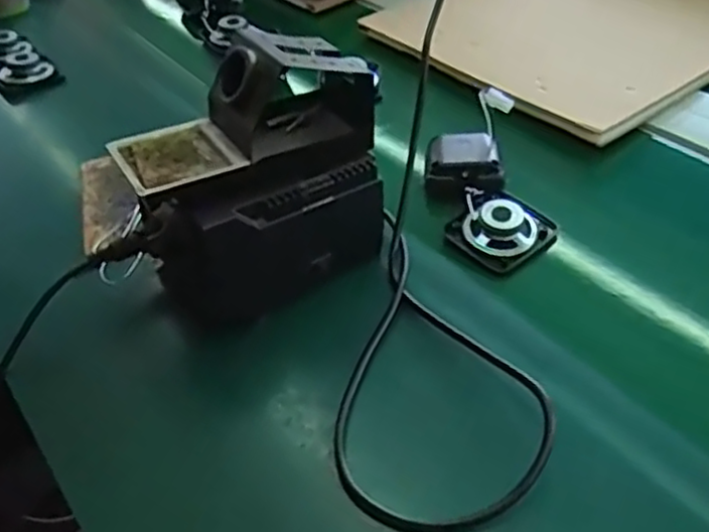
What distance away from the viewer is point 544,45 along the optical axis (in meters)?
0.758

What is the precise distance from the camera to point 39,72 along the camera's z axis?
755 millimetres

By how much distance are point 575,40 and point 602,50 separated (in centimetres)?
4.0

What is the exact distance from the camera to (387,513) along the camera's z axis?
0.370 m

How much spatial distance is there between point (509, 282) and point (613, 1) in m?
0.538

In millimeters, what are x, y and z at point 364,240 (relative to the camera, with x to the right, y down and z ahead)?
(7, -19, 498)

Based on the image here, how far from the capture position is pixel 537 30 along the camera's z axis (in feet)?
2.613

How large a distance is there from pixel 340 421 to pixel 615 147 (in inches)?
14.67

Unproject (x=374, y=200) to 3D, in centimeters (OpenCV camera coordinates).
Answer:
(1.4, -4.6, 48.5)

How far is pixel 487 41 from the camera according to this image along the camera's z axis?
76.3cm

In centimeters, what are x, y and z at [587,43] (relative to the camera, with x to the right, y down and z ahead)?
(26.1, -24.8, 77.1)

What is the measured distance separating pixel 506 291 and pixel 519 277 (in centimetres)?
2.0

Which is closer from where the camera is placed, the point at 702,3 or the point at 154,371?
the point at 154,371

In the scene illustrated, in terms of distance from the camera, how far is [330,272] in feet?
1.610

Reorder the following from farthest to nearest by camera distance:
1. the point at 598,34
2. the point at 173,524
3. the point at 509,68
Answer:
the point at 598,34, the point at 509,68, the point at 173,524

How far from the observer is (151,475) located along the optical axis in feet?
1.391

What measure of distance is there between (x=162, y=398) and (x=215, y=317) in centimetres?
6.3

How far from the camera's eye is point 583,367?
43.9cm

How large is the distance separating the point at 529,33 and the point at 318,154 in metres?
0.445

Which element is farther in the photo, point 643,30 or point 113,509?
point 643,30

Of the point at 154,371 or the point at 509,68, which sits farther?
the point at 509,68

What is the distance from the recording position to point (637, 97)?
2.091 ft

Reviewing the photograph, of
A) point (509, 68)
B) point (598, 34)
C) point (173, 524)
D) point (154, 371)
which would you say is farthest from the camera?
point (598, 34)
